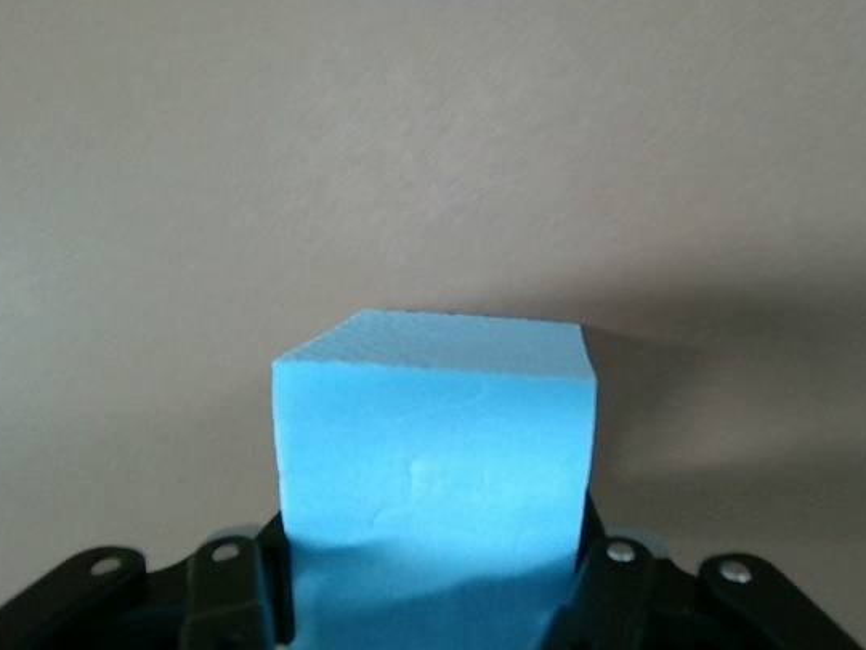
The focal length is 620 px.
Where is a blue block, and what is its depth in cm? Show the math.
Pixel: (433, 434)
Opposite edges: (279, 480), (587, 480)
Size in the image = 587 - 279 = 308 px
True size: about 5.7 cm
Depth = focal length * true size / size in the image = 620 * 5.7 / 308 = 11.5 cm
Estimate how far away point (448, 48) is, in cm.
16.3
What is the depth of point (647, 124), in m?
0.16
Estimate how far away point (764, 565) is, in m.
0.11
